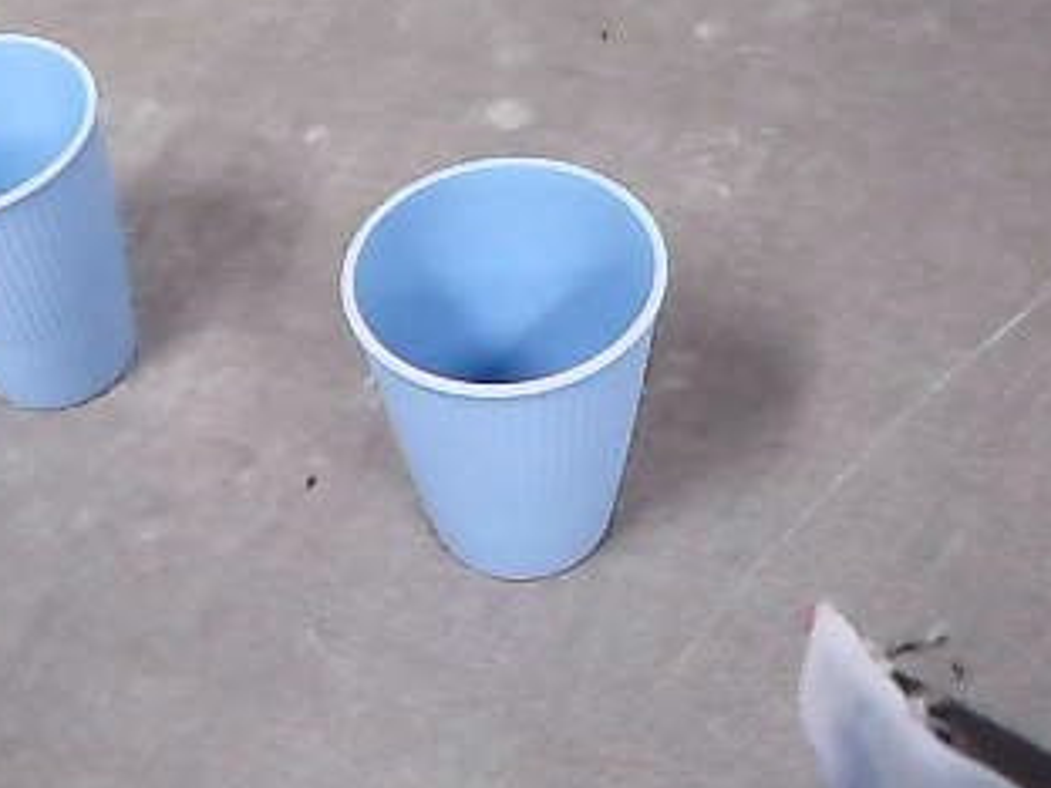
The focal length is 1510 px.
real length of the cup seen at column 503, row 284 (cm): 11.6
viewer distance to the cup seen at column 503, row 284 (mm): 439
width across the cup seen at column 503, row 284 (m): 0.075
